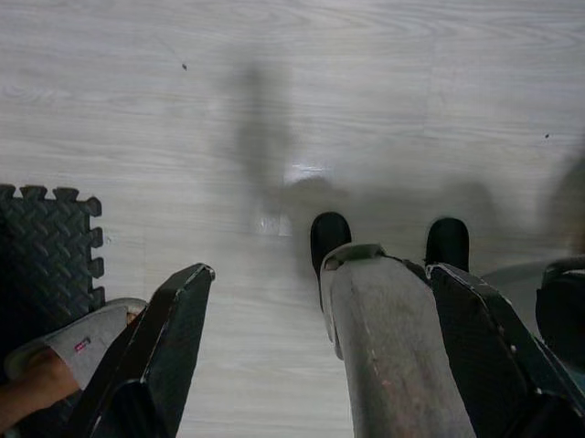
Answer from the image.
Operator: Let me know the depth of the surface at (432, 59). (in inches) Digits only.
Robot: 24.0
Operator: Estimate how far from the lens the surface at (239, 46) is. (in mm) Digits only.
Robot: 609
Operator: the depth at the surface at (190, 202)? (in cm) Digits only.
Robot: 65.1
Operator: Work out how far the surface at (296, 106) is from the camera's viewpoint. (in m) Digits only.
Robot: 0.625
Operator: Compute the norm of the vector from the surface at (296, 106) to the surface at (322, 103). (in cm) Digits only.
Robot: 4.3
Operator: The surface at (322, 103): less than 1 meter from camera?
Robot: yes
